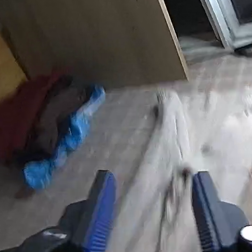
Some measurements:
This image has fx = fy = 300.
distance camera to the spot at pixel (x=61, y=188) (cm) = 55.4
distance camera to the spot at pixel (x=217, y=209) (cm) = 9.0
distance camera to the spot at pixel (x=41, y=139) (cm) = 59.4
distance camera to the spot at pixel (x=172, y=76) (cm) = 66.2
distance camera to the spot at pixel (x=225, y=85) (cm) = 52.0
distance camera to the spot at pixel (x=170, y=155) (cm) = 46.2
